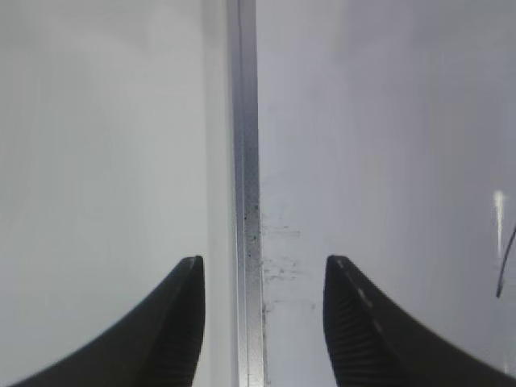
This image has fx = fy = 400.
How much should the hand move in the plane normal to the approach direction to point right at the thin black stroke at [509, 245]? right 184 mm / down 80 mm
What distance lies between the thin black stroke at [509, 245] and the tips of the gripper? approx. 258 mm
